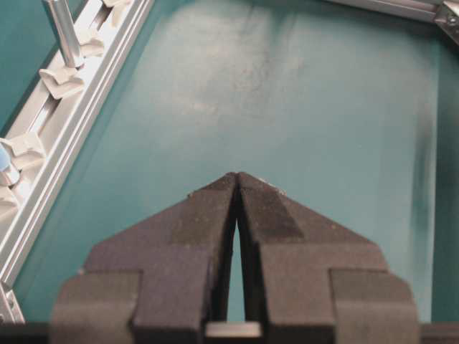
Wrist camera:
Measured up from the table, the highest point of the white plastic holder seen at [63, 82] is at 0.034 m.
